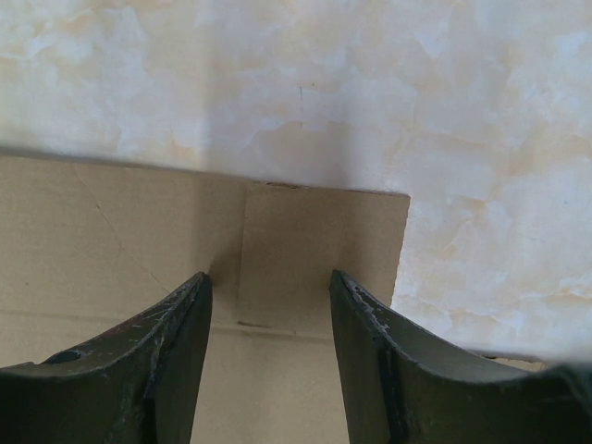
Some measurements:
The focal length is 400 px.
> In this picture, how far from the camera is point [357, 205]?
About 0.147 meters.
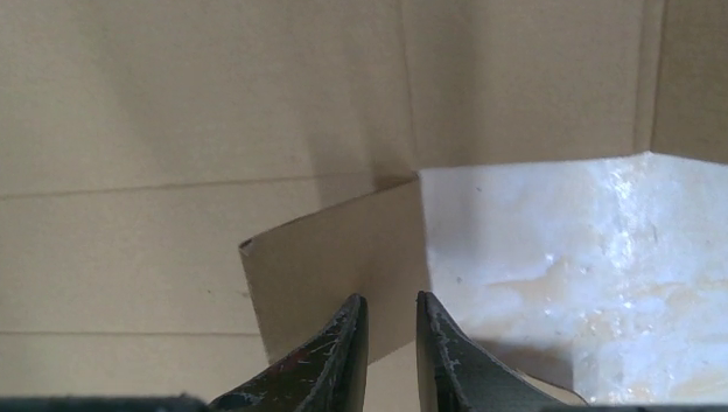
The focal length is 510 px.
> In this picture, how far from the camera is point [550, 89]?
About 0.137 meters.
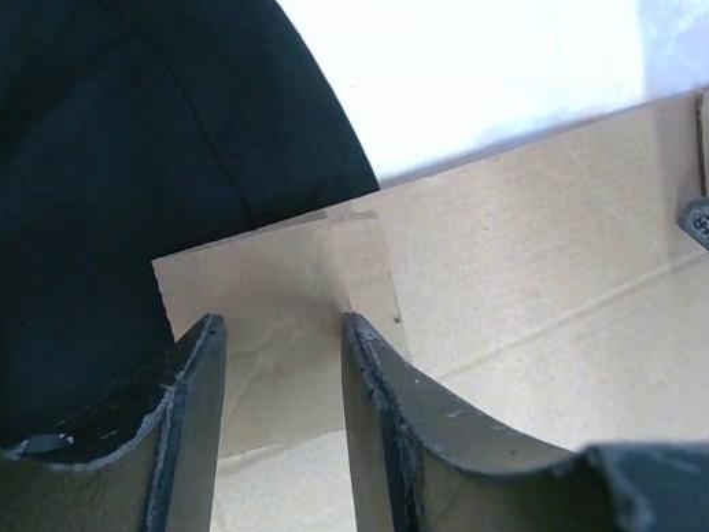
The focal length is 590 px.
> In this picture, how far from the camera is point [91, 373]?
About 0.135 meters.
